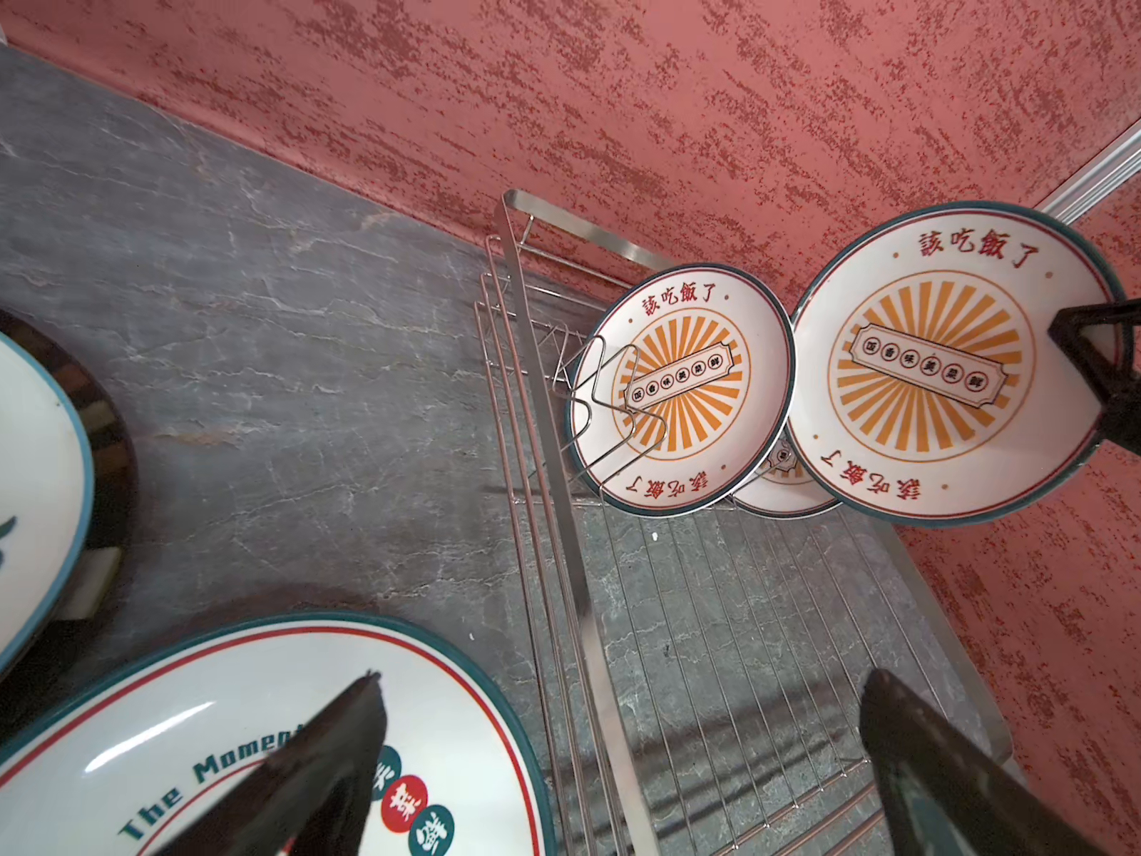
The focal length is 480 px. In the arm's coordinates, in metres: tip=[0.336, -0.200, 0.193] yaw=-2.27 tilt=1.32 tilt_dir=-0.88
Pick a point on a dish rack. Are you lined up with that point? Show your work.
Dish rack: pixel (570, 519)
Spot straight below the gripper: (369, 838)
Error right in the image ≈ 0.024 m
Error up in the image ≈ 0.093 m
Image right, in the arm's axes = (cos(yaw), sin(yaw)) = (cos(-2.27), sin(-2.27)) = (-0.644, -0.765)
Image up, in the arm's axes = (-sin(yaw), cos(yaw)) = (0.765, -0.644)
Move = error right × image right + error up × image up = 0.024 × (-0.644, -0.765) + 0.093 × (0.765, -0.644) = (0.056, -0.078) m
Target = tip + move = (0.336, -0.200) + (0.056, -0.078) = (0.392, -0.278) m
Distance to move = √(0.056² + (-0.078)²) = 0.096 m
Lined up (within 0.02 m)? 0.096 ≥ 0.02, so no
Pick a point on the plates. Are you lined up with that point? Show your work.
Plates: pixel (165, 733)
Spot straight below the gripper: (369, 838)
Error right in the image ≈ -0.081 m
Error up in the image ≈ 0.021 m
Image right, in the arm's axes = (cos(yaw), sin(yaw)) = (cos(-2.27), sin(-2.27)) = (-0.644, -0.765)
Image up, in the arm's axes = (-sin(yaw), cos(yaw)) = (0.765, -0.644)
Move = error right × image right + error up × image up = -0.081 × (-0.644, -0.765) + 0.021 × (0.765, -0.644) = (0.068, 0.048) m
Target = tip + move = (0.336, -0.200) + (0.068, 0.048) = (0.404, -0.152) m
Distance to move = √(0.068² + 0.048²) = 0.083 m
Lined up (within 0.02 m)? 0.083 ≥ 0.02, so no
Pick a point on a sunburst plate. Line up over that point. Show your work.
Sunburst plate: pixel (937, 282)
Spot straight below the gripper: (369, 838)
Error right in the image ≈ 0.213 m
Error up in the image ≈ 0.263 m
Image right, in the arm's axes = (cos(yaw), sin(yaw)) = (cos(-2.27), sin(-2.27)) = (-0.644, -0.765)
Image up, in the arm's axes = (-sin(yaw), cos(yaw)) = (0.765, -0.644)
Move = error right × image right + error up × image up = 0.213 × (-0.644, -0.765) + 0.263 × (0.765, -0.644) = (0.064, -0.332) m
Target = tip + move = (0.336, -0.200) + (0.064, -0.332) = (0.400, -0.532) m
Distance to move = √(0.064² + (-0.332)²) = 0.338 m
Lined up already (within 0.02 m)? 0.338 ≥ 0.02, so no
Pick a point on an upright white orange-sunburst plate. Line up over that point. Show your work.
Upright white orange-sunburst plate: pixel (937, 362)
Spot straight below the gripper: (369, 838)
Error right in the image ≈ 0.232 m
Error up in the image ≈ 0.226 m
Image right, in the arm's axes = (cos(yaw), sin(yaw)) = (cos(-2.27), sin(-2.27)) = (-0.644, -0.765)
Image up, in the arm's axes = (-sin(yaw), cos(yaw)) = (0.765, -0.644)
Move = error right × image right + error up × image up = 0.232 × (-0.644, -0.765) + 0.226 × (0.765, -0.644) = (0.023, -0.323) m
Target = tip + move = (0.336, -0.200) + (0.023, -0.323) = (0.359, -0.523) m
Distance to move = √(0.023² + (-0.323)²) = 0.324 m
Lined up already (within 0.02 m)? 0.324 ≥ 0.02, so no
